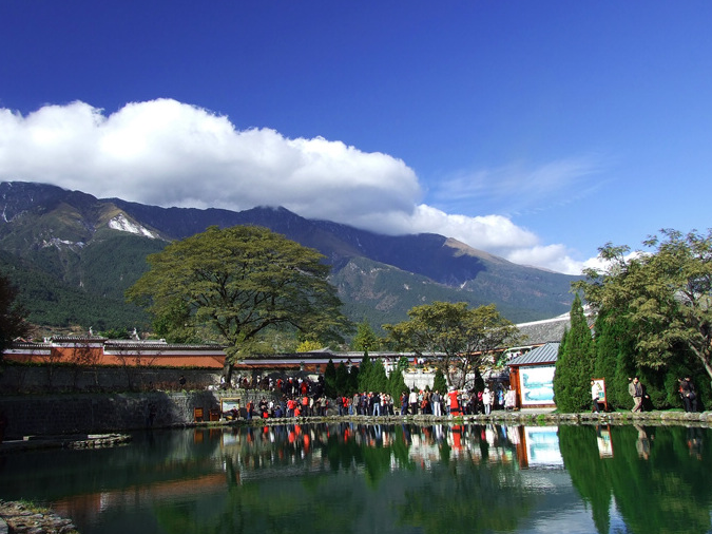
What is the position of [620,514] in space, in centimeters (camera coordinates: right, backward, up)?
(291, -699, -273)

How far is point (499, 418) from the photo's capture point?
22.3 metres

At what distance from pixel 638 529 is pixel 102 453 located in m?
13.3

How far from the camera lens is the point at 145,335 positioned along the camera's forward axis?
57.9 metres

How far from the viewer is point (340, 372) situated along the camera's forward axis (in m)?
35.7

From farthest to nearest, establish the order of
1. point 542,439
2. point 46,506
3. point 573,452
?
point 542,439 → point 573,452 → point 46,506

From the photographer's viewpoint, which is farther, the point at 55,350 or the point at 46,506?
the point at 55,350

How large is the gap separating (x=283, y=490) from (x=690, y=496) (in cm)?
542

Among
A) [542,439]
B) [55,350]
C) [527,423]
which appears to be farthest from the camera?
[55,350]

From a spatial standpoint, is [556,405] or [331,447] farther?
[556,405]

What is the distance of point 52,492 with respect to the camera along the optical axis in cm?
948

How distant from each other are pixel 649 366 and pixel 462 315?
463 inches

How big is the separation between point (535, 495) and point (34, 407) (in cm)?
1807

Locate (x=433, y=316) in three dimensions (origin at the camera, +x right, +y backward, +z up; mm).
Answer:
(3877, -31470, -2484)

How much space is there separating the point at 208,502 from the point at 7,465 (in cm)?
748

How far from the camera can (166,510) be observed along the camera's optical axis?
7864 millimetres

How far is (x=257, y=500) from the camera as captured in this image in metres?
8.44

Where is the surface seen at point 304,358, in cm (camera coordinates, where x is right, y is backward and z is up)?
(-354, -4194, -623)

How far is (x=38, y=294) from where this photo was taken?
250ft

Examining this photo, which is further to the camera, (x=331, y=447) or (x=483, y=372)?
(x=483, y=372)

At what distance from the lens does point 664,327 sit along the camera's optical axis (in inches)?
765

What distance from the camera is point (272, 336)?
33099mm

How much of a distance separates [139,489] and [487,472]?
18.4 feet
